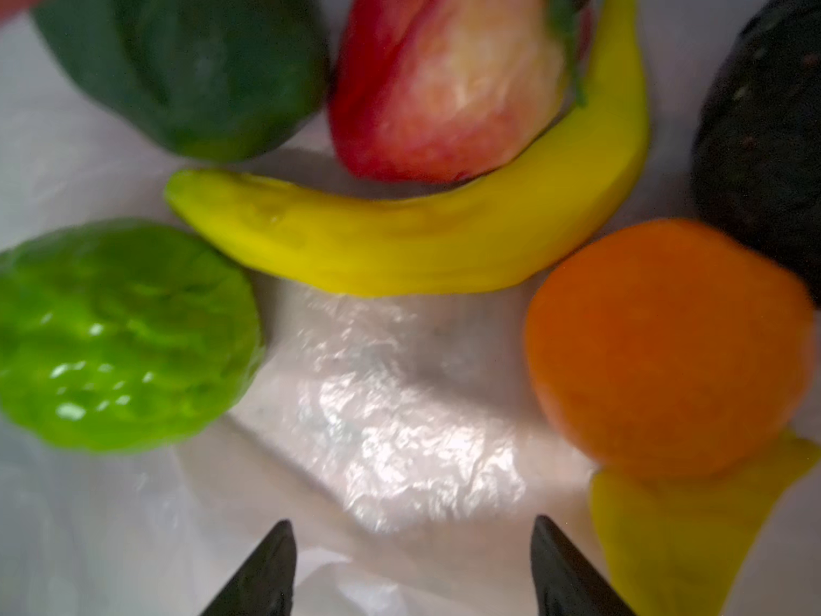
To slide the orange seen at (x=672, y=350) toward the bright green fruit seen at (x=112, y=337), which way should I push it, left or right, from the camera's view? left
If a tool must reach the orange seen at (x=672, y=350) from the side facing the bright green fruit seen at (x=112, y=337), is that left or right, from the camera's view? left
